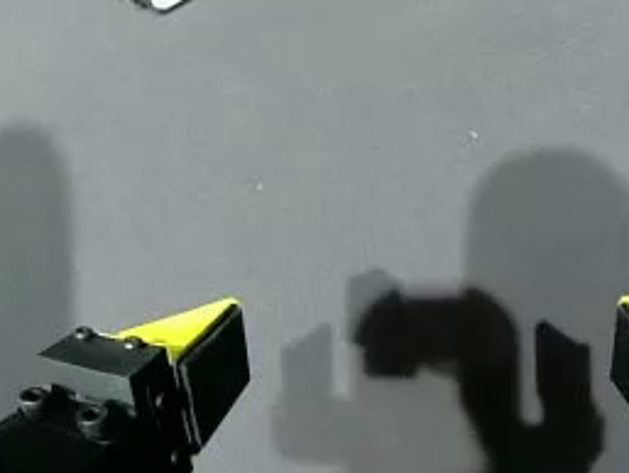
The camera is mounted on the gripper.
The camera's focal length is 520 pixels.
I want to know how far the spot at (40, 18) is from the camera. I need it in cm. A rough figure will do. 31 cm.
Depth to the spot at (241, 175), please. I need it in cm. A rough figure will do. 24 cm.
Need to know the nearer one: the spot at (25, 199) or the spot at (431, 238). The spot at (431, 238).
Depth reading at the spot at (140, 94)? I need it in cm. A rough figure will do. 27 cm.
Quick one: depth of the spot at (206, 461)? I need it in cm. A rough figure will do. 23 cm.
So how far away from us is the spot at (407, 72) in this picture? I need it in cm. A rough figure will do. 22 cm.
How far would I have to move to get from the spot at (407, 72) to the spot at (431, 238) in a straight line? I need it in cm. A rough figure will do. 8 cm.
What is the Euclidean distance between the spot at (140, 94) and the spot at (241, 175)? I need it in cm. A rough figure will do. 8 cm.
